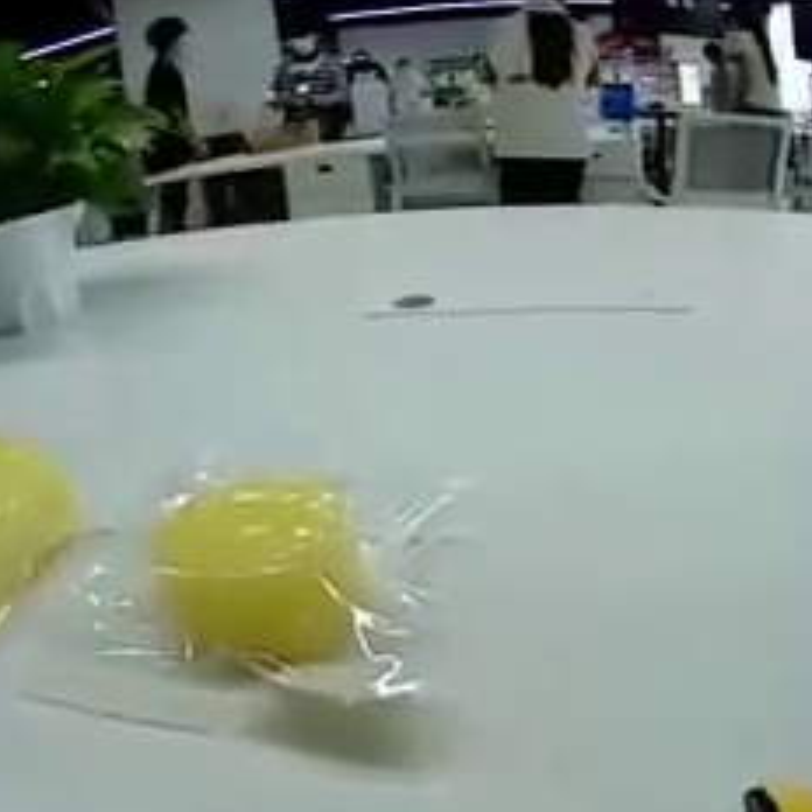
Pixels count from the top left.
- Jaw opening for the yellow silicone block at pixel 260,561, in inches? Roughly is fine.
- approximately 3 inches
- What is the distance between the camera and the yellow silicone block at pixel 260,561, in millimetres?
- approximately 253 millimetres
